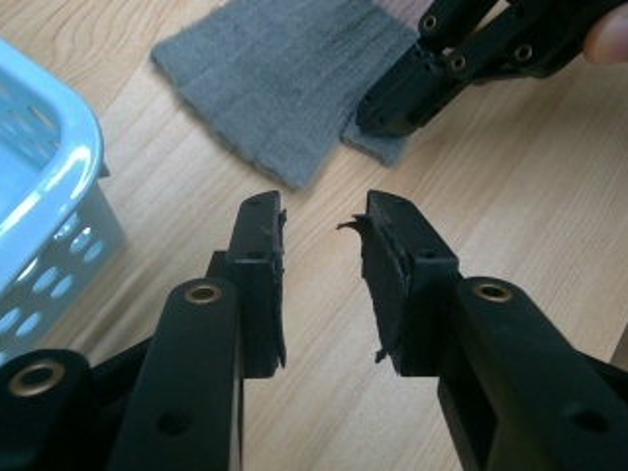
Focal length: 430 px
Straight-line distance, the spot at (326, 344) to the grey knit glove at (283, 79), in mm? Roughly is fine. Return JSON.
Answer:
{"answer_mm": 123}
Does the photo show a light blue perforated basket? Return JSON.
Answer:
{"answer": true}
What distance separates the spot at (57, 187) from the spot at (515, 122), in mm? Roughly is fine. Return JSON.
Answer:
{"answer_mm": 215}
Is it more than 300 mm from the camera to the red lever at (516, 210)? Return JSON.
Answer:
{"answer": null}
